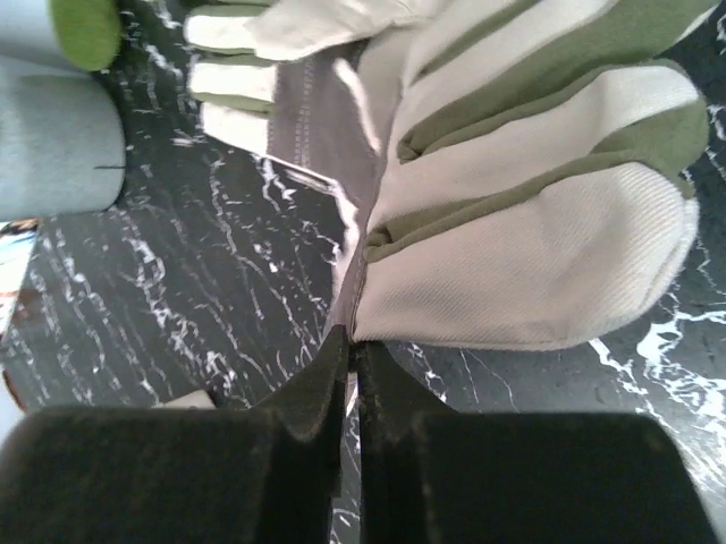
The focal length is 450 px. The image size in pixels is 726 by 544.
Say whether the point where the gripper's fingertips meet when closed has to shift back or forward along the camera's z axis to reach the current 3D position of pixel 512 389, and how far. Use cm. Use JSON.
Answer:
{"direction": "forward", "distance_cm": 11.8}

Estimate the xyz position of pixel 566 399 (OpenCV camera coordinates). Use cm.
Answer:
(11.5, 7.0, 25.0)

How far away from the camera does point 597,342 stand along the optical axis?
23.5 centimetres

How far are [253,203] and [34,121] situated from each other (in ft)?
0.686

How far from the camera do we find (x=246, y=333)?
394 mm

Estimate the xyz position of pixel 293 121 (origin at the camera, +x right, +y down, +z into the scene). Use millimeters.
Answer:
(-49, -108, 310)

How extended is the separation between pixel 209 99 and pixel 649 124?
1.011 feet

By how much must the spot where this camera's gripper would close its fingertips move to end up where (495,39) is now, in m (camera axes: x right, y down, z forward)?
(0.054, -0.113, 0.024)

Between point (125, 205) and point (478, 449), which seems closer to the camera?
point (478, 449)

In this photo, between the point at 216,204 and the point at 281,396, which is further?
the point at 216,204

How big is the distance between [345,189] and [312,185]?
0.040 m

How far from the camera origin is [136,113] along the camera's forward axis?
426 millimetres

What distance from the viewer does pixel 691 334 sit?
0.212 m

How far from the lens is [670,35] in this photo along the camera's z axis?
0.166m

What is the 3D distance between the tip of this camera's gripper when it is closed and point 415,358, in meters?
0.161

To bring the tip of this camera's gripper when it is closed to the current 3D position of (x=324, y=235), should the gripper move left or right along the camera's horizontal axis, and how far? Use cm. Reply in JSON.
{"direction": "left", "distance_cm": 2.6}

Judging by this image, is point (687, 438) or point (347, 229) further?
point (347, 229)

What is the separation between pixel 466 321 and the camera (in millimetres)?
120

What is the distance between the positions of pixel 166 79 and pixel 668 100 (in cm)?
39.3

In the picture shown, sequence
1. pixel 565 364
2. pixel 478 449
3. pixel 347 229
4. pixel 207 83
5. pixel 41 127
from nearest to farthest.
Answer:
pixel 478 449 → pixel 565 364 → pixel 347 229 → pixel 207 83 → pixel 41 127

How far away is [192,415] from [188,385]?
1.542 ft

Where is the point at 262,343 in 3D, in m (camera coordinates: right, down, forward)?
(-0.087, 0.058, 0.385)

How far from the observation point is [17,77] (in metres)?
0.379

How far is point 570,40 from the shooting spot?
0.160 m

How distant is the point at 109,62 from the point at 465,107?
39.5 cm

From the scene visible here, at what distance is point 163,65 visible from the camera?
391 millimetres

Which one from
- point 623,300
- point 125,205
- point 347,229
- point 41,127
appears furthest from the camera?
point 125,205
